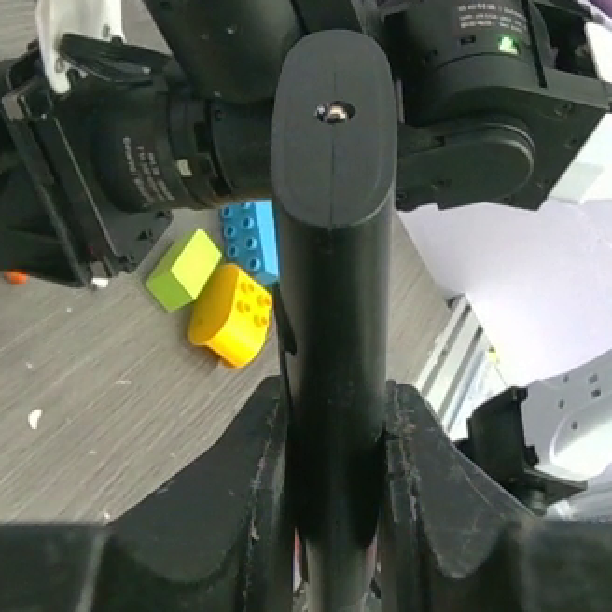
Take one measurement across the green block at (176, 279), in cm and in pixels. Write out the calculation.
Real size ≈ 5.3 cm
Opposite edges: (156, 300), (213, 243)
Apparent size = √((213 − 156)² + (300 − 243)²) = 81 px
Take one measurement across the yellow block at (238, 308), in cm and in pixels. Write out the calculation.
Real size ≈ 5.1 cm
Opposite edges: (213, 349), (254, 283)
Apparent size = √((254 − 213)² + (349 − 283)²) = 78 px
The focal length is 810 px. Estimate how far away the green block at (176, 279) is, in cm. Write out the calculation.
Distance = focal length × real size / apparent size = 810 × 5.3 / 81 = 53.0 cm
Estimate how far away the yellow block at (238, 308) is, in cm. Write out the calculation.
Distance = focal length × real size / apparent size = 810 × 5.1 / 78 = 53.0 cm
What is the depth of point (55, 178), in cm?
33.5
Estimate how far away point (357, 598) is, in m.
0.14
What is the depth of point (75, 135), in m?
0.32
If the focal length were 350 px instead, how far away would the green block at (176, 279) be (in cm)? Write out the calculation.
Distance = focal length × real size / apparent size = 350 × 5.3 / 81 = 22.9 cm
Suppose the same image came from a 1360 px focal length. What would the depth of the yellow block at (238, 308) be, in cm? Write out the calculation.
Distance = focal length × real size / apparent size = 1360 × 5.1 / 78 = 88.9 cm
